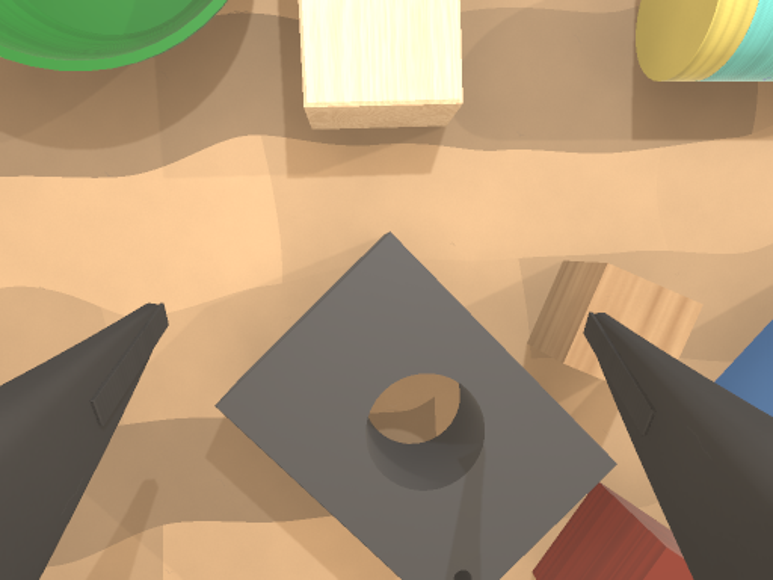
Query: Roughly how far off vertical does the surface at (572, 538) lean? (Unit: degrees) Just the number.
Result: 0
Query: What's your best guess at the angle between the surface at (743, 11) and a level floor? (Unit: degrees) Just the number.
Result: 27
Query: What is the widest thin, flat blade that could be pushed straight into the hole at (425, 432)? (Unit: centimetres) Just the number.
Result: 4.6
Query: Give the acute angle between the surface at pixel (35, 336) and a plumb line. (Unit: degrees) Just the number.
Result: 90
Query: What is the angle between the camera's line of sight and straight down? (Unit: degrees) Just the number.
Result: 6
